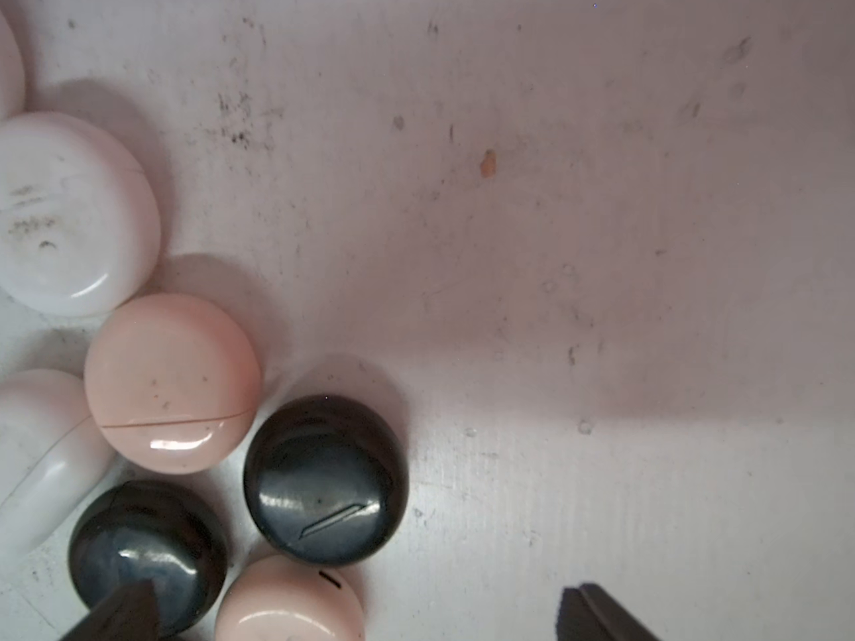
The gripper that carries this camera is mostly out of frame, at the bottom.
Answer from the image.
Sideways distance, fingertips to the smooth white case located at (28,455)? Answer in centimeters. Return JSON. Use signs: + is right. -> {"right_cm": -9.8}
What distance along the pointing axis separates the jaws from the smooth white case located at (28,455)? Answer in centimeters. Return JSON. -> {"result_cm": 3.9}
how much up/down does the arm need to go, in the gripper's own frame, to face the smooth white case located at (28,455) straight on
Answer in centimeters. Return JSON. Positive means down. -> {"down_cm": -0.7}
